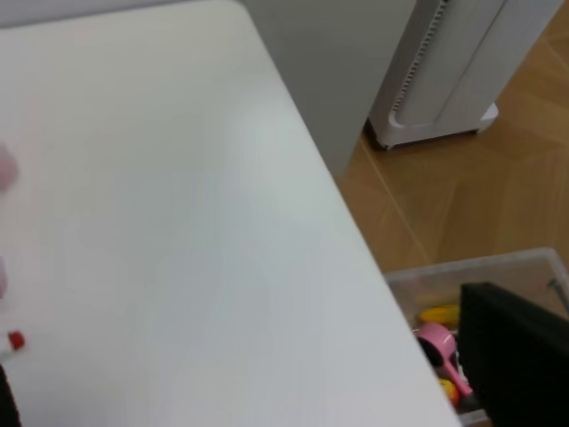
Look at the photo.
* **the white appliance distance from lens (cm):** 118
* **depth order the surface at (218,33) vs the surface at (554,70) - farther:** surface at (554,70)
